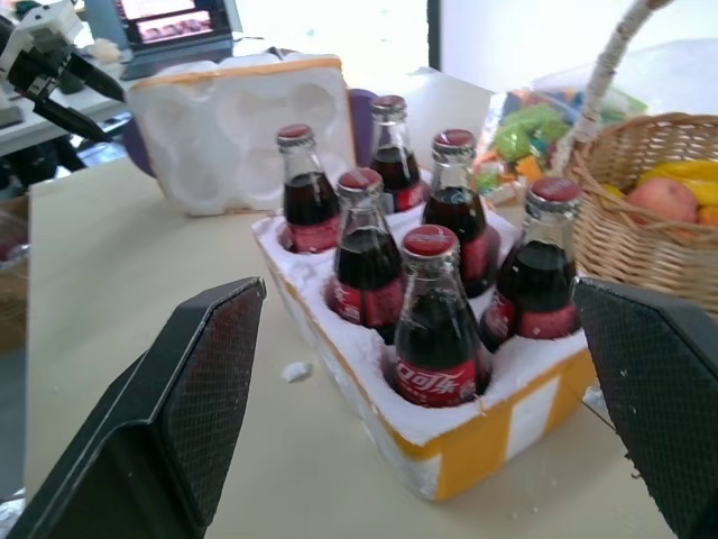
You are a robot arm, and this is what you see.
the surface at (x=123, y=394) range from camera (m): 0.060
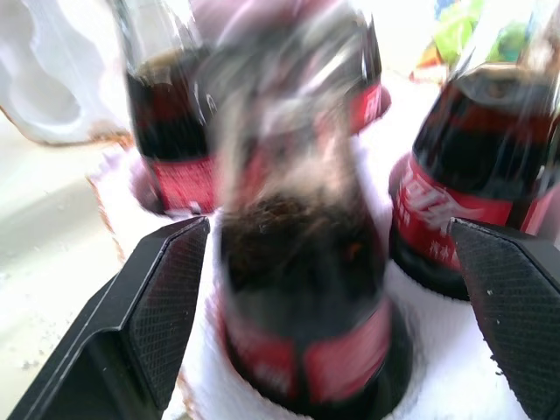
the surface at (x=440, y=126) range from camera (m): 0.115
